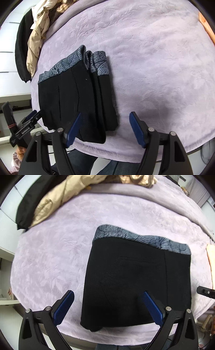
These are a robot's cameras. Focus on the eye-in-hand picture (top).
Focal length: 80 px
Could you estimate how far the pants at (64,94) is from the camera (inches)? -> 7.0 in
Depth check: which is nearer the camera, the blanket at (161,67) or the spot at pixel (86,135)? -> the blanket at (161,67)
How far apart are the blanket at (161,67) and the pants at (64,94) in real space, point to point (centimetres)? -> 21.3 cm
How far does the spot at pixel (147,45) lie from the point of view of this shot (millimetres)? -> 132 mm
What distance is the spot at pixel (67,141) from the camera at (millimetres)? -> 62 mm
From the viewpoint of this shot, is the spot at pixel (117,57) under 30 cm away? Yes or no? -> yes
